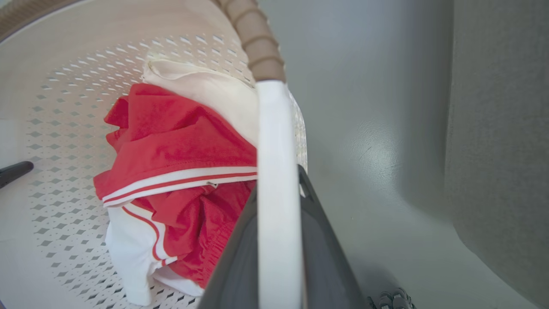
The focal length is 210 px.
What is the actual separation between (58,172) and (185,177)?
0.509ft

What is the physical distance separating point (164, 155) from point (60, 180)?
146mm

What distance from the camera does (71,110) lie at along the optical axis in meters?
0.176

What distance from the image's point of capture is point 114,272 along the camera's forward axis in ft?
0.647

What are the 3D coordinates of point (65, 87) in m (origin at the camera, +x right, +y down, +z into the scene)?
(-0.165, -0.053, 0.157)

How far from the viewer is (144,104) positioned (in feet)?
0.491

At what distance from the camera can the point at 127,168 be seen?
0.460 feet

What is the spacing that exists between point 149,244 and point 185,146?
94mm

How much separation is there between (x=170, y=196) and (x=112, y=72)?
0.381ft

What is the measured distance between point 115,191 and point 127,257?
0.073 metres

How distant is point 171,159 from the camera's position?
135 mm

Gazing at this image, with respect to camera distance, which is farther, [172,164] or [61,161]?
[61,161]

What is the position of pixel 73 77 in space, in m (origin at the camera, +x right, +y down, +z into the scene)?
(-0.154, -0.059, 0.153)

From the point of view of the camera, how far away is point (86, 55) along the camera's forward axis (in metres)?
0.145

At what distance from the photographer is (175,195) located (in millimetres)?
141

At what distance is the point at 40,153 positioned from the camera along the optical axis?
0.578ft

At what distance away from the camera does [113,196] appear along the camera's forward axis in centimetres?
14.3

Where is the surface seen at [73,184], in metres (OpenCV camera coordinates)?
(-0.198, 0.029, 0.200)

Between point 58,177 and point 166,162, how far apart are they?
146mm
